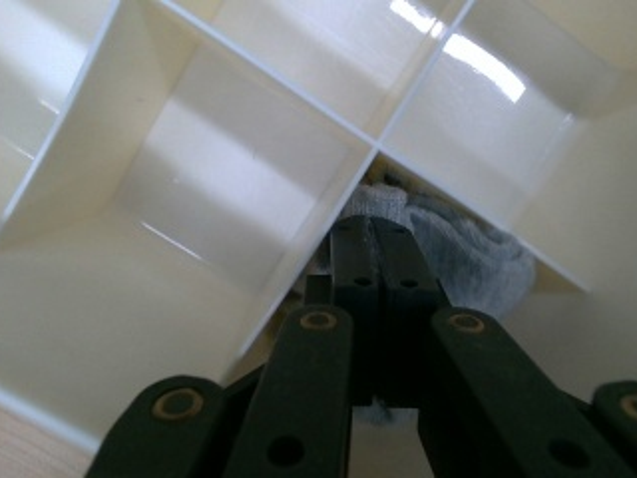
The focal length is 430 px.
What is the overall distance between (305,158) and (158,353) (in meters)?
0.07

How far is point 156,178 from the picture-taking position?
0.14 m

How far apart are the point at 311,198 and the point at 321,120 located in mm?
24

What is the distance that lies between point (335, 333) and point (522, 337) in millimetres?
59

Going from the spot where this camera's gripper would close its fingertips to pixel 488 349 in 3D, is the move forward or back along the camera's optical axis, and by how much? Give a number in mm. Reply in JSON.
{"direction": "back", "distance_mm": 53}

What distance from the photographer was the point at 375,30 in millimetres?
127

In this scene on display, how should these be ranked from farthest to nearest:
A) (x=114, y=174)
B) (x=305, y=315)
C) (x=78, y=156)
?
1. (x=114, y=174)
2. (x=78, y=156)
3. (x=305, y=315)

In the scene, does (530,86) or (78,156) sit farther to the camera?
(530,86)

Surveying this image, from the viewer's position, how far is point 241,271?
143 mm

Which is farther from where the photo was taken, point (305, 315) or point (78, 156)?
point (78, 156)

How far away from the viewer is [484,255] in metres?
0.09

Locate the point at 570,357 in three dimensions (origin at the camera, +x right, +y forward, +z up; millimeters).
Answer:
(53, 89, -25)

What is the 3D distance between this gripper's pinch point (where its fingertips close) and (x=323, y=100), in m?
0.05

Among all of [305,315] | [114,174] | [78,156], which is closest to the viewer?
[305,315]

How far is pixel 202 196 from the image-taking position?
139 millimetres

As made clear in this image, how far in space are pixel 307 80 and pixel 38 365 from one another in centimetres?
9.9

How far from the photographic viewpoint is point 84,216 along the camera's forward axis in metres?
0.13

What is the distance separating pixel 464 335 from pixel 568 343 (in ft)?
0.15

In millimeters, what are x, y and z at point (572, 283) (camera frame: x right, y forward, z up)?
(57, 95, -10)

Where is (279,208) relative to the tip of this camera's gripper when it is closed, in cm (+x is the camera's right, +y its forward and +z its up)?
(-2.4, 2.7, 1.6)

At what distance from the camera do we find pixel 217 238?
141mm

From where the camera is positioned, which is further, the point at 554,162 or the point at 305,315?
the point at 554,162

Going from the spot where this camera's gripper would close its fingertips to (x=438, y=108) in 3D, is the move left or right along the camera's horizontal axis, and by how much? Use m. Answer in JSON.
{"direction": "right", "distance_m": 0.025}

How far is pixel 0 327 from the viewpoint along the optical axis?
0.259 feet

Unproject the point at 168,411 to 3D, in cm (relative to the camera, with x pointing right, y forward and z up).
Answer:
(-1.8, 5.2, -2.1)

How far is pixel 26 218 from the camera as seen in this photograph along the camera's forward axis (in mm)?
98

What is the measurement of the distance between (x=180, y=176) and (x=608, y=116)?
0.13 m
